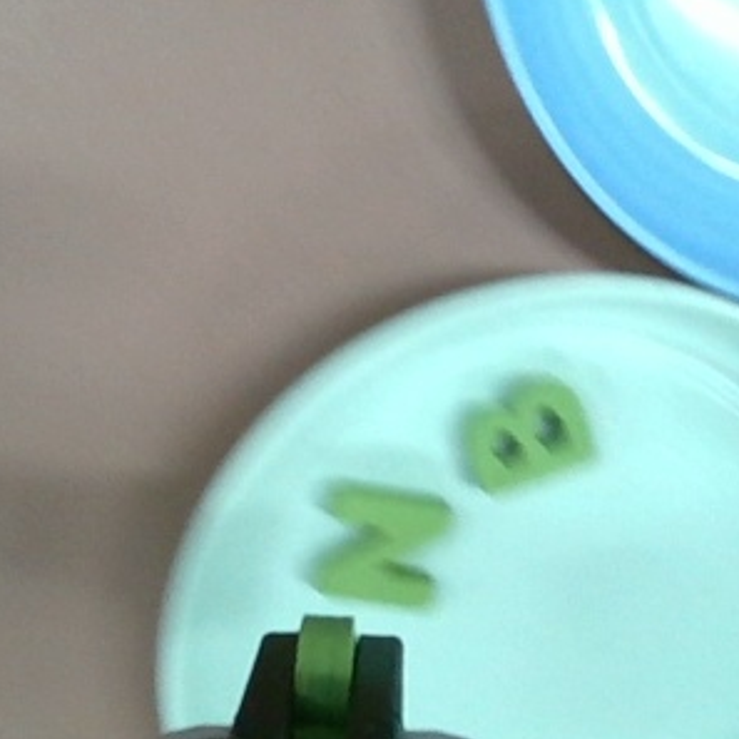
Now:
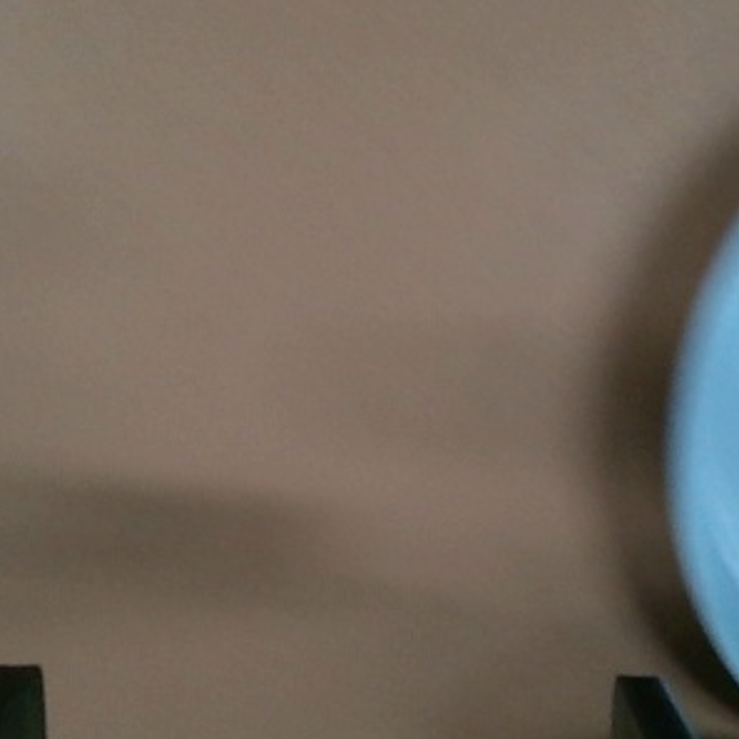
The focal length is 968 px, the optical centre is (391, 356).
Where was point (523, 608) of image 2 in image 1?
[444, 219]
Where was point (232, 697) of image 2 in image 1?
[142, 321]
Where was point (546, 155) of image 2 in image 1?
out of view
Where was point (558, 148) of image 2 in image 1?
out of view
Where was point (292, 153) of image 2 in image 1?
out of view
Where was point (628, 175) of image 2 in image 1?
out of view
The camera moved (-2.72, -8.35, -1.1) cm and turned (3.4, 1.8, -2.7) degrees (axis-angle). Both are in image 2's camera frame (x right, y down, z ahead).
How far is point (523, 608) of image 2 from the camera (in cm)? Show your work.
In image 1: (444, 219)
Lens distortion: small
With the camera's turn undone = (444, 219) rotated by (-3.4, -1.8, 2.7) degrees = (418, 279)
Shift in y = 279 − 608 = -329 px
Pixels from centre = 279 − 356 = -77 px
Depth = (focal length × move down − pixels from centre × move ahead) / shift = (968 × (-8.35) − (-77) × (-1.1)) / (-329) = (-8082.8 − 84.7) / (-329) = -8167.5 / (-329) = 24.8 cm
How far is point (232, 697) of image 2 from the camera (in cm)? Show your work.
In image 1: (142, 321)
Lens distortion: small
With the camera's turn undone = (142, 321) rotated by (-3.4, -1.8, 2.7) degrees = (110, 366)
Shift in y = 366 − 697 = -331 px
Pixels from centre = 366 − 356 = 10 px
Depth = (focal length × move down − pixels from centre × move ahead) / shift = (968 × (-8.35) − 10 × (-1.1)) / (-331) = (-8082.8 − (-11)) / (-331) = -8071.8 / (-331) = 24.4 cm
